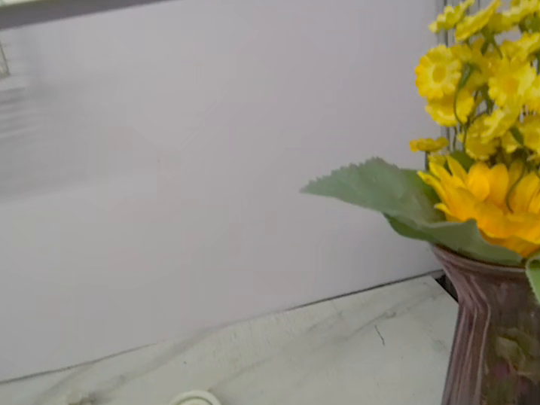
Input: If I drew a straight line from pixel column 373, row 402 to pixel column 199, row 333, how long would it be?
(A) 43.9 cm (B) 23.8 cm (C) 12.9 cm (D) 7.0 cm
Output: (B)
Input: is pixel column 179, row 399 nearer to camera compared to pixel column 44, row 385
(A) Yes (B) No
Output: (A)
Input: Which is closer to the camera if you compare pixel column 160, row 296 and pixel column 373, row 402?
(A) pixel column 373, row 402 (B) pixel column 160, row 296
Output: (A)
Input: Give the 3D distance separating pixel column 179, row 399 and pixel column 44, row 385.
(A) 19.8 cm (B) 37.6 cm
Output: (A)
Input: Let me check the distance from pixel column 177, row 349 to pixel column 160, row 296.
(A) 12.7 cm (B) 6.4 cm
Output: (B)
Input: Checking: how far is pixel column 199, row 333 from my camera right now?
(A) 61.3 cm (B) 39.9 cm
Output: (A)
